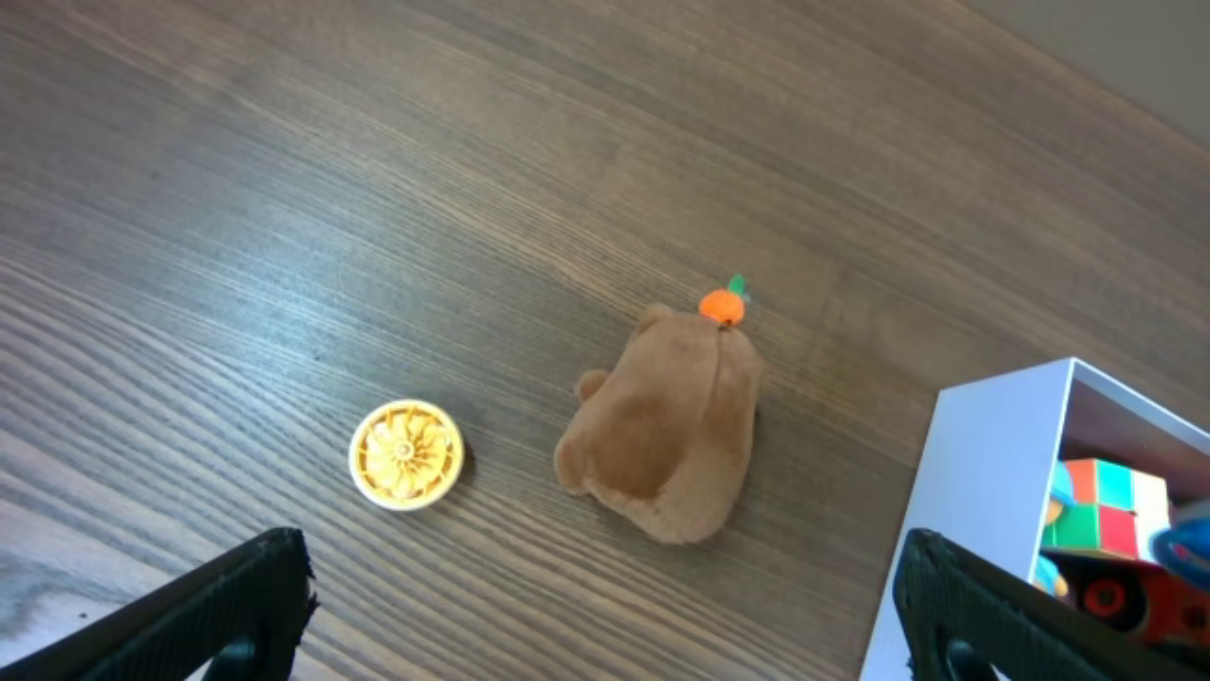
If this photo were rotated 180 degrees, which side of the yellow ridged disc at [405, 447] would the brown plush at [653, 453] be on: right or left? left
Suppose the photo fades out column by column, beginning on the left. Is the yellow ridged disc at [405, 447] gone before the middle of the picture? yes
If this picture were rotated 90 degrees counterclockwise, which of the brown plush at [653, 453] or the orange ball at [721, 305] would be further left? the orange ball
